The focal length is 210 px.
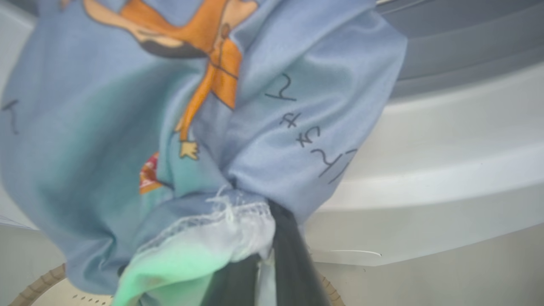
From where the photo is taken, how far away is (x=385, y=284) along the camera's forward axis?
329 mm

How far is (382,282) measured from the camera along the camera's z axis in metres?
0.329

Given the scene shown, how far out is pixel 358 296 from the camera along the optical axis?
307 mm

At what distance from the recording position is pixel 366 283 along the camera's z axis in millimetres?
321

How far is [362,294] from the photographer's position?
1.020 ft
